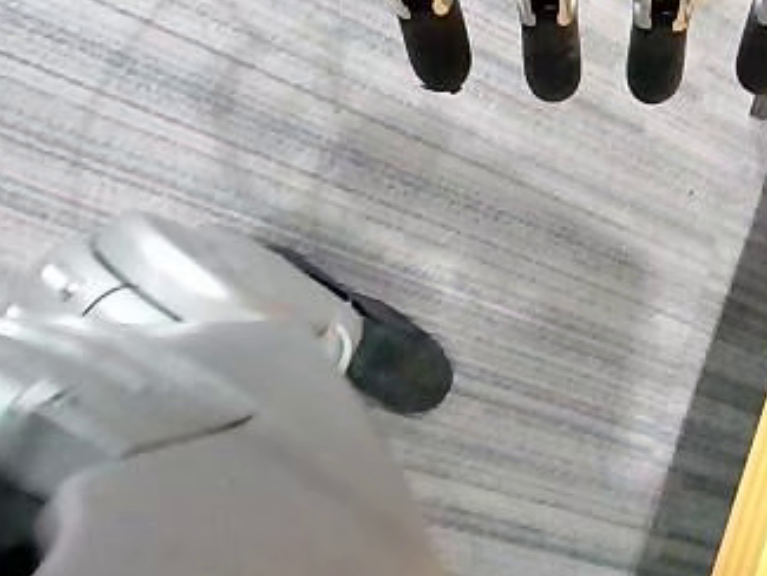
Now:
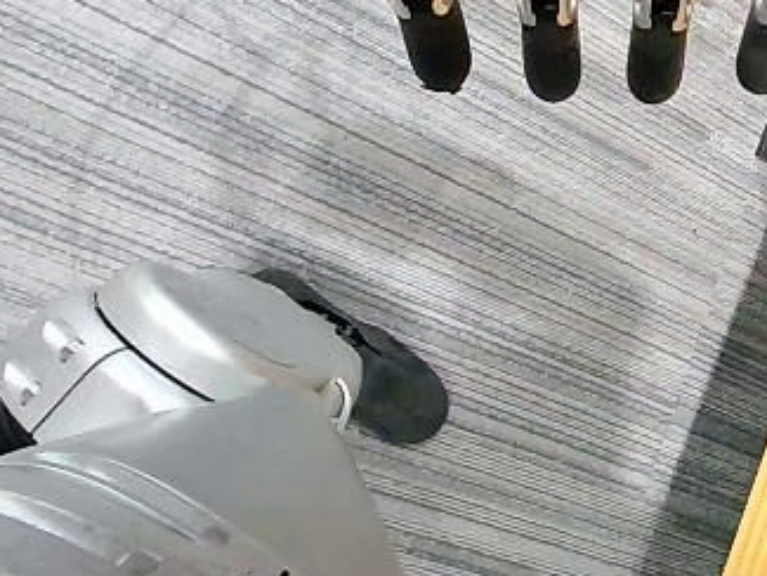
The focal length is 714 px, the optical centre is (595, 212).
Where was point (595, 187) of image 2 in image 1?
[590, 153]
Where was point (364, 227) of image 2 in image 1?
[360, 201]
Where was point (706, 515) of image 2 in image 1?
[713, 474]
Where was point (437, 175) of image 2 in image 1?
[430, 147]
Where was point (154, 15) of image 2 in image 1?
out of view
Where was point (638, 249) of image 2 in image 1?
[635, 213]
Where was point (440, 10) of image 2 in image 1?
on the gripper
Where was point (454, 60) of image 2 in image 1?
on the gripper
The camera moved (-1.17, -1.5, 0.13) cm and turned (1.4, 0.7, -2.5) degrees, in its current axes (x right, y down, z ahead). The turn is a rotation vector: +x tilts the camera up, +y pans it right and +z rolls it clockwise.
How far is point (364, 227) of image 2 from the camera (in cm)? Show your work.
Match in image 1: (360, 201)
Lens distortion: small
With the camera's turn undone = (360, 201) rotated by (-1.4, -0.7, 2.5) degrees = (351, 208)
Shift in y = 208 − 227 = -19 px
Pixels from centre = 208 − 212 = -4 px
Depth = (focal length × move down − pixels from centre × move ahead) / shift = (714 × (-1.5) − (-4) × 0.13) / (-19) = (-1071 − (-0.52)) / (-19) = -1070.48 / (-19) = 56.3 cm
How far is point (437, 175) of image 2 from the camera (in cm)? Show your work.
Match in image 1: (430, 147)
Lens distortion: small
With the camera's turn undone = (430, 147) rotated by (-1.4, -0.7, 2.5) degrees = (424, 157)
Shift in y = 157 − 175 = -18 px
Pixels from centre = 157 − 212 = -55 px
Depth = (focal length × move down − pixels from centre × move ahead) / shift = (714 × (-1.5) − (-55) × 0.13) / (-18) = (-1071 − (-7.15)) / (-18) = -1063.85 / (-18) = 59.1 cm
